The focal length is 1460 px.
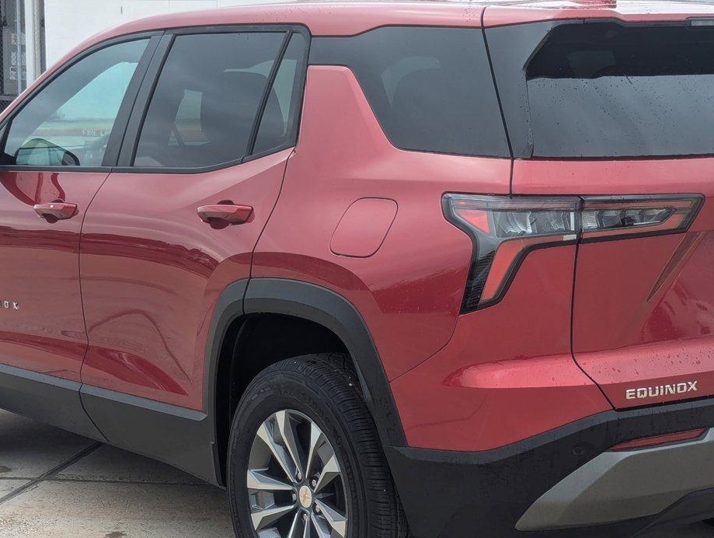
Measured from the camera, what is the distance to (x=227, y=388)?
445cm

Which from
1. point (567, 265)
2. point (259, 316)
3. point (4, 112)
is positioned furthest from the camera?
point (4, 112)

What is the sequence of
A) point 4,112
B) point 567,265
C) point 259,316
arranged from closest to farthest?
point 567,265 → point 259,316 → point 4,112

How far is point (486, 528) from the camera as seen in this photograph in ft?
12.1

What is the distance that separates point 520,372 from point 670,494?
19.6 inches

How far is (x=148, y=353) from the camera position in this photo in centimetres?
467

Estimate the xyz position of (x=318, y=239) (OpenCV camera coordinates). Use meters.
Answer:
(-0.10, -0.08, 3.93)

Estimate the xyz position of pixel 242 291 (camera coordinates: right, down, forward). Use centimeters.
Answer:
(-33, 6, 417)

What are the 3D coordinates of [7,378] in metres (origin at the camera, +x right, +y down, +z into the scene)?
(-1.28, 0.40, 5.38)

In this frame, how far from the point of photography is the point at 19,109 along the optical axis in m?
5.45

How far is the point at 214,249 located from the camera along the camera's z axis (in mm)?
4293

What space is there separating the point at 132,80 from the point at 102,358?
3.08 ft

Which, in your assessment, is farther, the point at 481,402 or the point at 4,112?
the point at 4,112

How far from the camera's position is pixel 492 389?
3.56 metres

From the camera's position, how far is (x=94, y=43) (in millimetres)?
5192

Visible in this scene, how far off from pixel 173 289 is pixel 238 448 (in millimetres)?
542

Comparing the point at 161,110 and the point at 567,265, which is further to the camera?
the point at 161,110

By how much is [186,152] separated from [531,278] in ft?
4.88

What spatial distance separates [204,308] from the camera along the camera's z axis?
4.34m

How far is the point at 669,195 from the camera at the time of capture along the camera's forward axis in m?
3.57

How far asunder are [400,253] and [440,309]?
0.63ft

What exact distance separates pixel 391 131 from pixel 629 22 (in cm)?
68

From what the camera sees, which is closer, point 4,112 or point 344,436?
point 344,436
